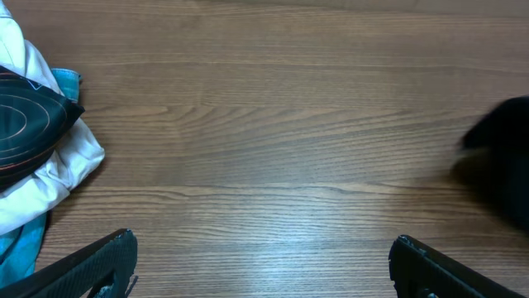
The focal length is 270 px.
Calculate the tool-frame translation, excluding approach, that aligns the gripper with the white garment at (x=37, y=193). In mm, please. left 219 millimetres, down 78 millimetres
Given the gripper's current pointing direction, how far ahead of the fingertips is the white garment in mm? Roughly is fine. 140 millimetres
